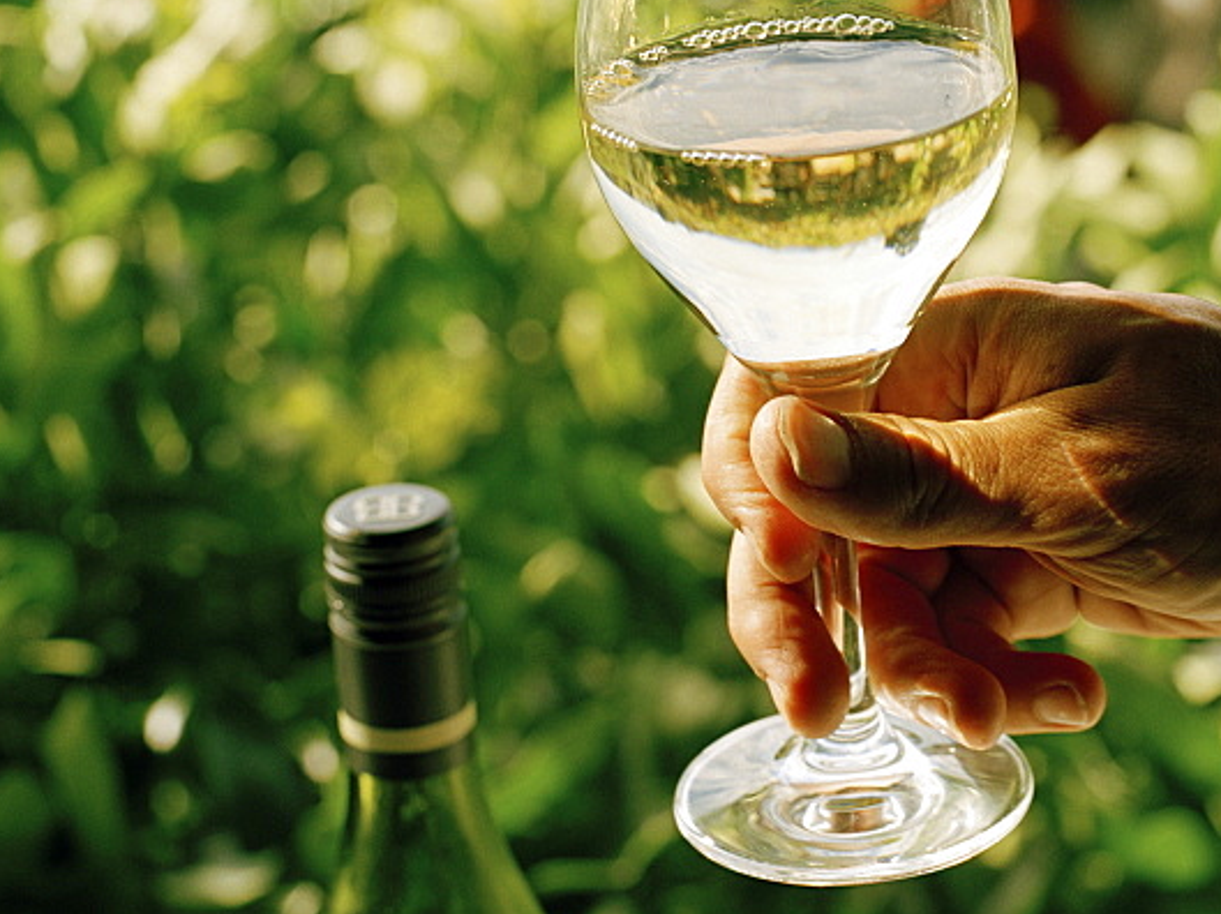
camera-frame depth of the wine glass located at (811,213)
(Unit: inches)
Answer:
24.1
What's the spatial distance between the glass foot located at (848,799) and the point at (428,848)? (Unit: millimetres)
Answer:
81
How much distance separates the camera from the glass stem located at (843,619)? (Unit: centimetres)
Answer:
70.1
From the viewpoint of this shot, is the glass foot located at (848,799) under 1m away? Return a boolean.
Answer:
true
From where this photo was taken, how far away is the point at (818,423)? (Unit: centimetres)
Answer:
65.9
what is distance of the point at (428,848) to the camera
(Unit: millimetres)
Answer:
690
